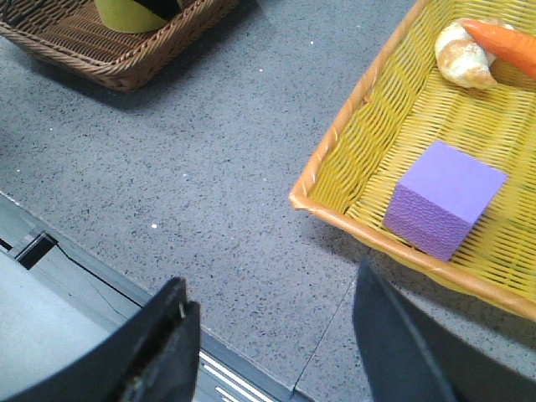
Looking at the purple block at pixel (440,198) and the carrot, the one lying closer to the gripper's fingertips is the purple block.
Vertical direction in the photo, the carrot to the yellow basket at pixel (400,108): down.
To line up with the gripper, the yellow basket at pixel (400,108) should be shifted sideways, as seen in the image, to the left.
